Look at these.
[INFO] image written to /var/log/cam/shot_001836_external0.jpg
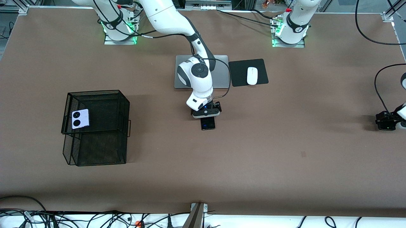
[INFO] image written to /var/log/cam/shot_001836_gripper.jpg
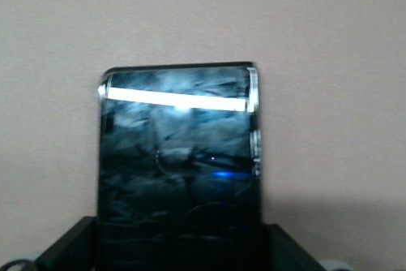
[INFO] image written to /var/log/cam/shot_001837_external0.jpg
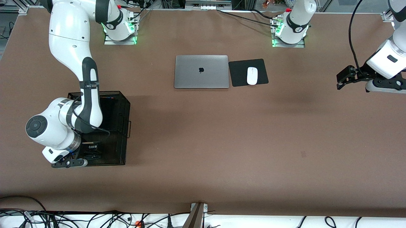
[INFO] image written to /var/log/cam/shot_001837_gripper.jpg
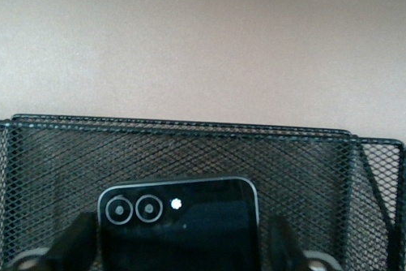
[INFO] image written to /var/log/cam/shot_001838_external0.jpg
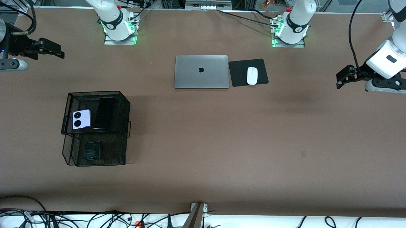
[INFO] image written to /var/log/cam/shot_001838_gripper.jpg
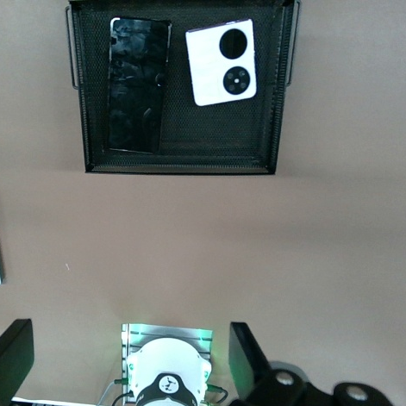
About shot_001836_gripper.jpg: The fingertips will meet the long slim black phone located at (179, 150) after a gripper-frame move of 0.00m left, 0.05m up and 0.02m back.
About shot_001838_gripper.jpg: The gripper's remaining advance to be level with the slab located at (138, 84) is 0.27m.
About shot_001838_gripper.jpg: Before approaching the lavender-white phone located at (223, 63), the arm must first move 0.09m right and 0.20m up.
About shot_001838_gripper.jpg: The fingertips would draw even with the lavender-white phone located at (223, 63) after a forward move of 0.24m.
